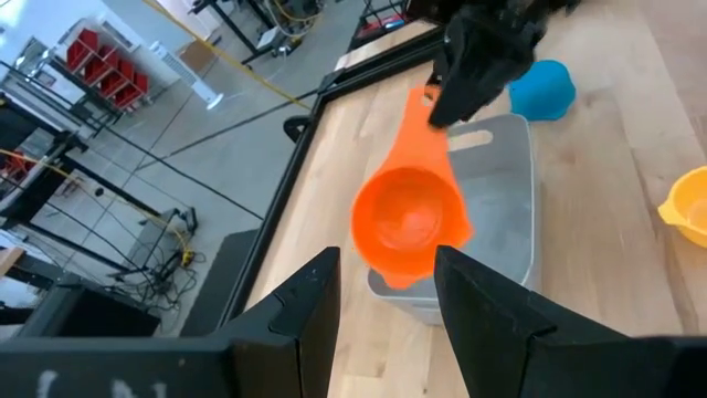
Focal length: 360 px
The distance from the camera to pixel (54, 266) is 218.0 cm.
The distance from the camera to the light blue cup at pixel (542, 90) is 39.8 cm.
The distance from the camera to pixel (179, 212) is 300.3 cm.
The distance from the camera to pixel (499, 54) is 24.6 cm.
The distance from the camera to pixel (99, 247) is 289.1 cm.
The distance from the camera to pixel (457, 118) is 25.7 cm.
